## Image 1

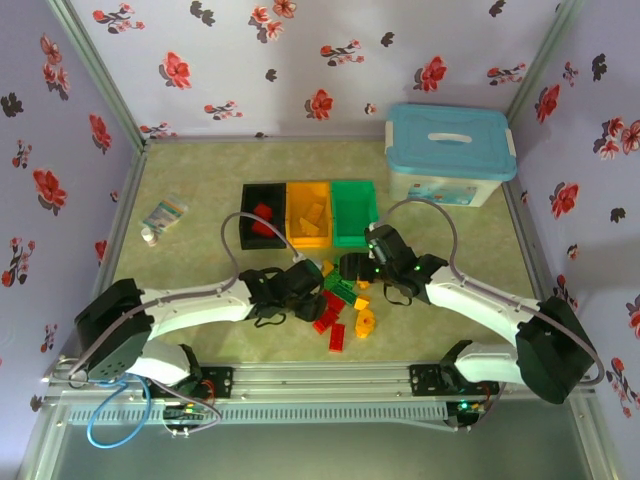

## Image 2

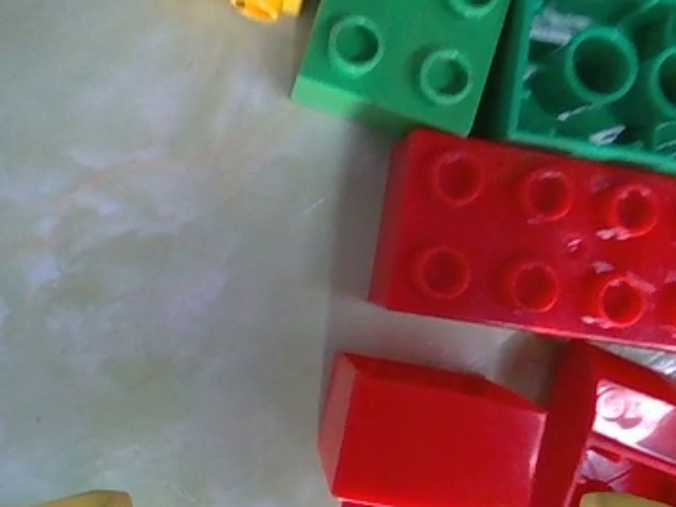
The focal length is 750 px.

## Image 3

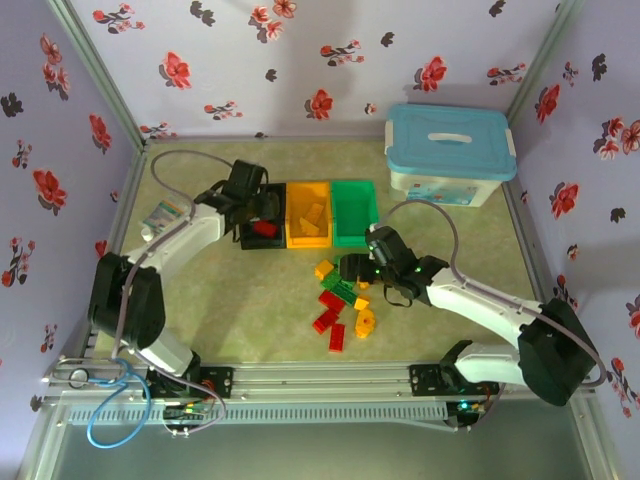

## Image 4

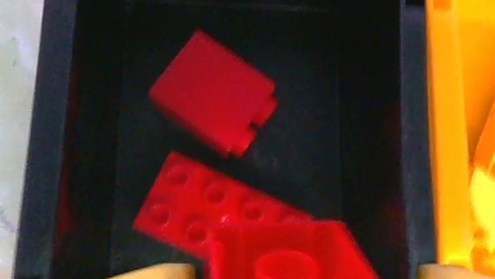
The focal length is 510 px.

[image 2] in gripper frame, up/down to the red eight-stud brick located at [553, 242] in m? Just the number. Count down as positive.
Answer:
-0.011
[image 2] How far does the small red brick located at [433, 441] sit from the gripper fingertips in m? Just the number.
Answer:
0.030
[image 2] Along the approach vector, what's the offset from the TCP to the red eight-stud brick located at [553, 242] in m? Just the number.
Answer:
0.046
